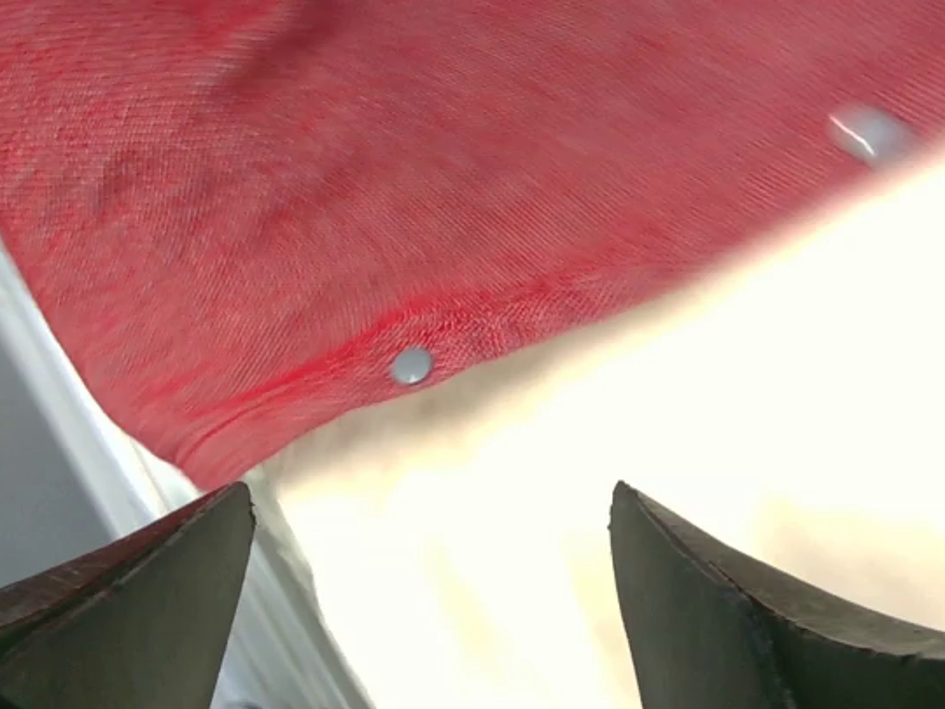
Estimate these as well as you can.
Question: Suppose the picture is shown in a mirror. Does the silver snap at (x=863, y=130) then appear on the right?
Answer: No.

Question: Nudging the silver snap so it sits further from the image's vertical centre line means moving it which way, right or left?
Answer: Right.

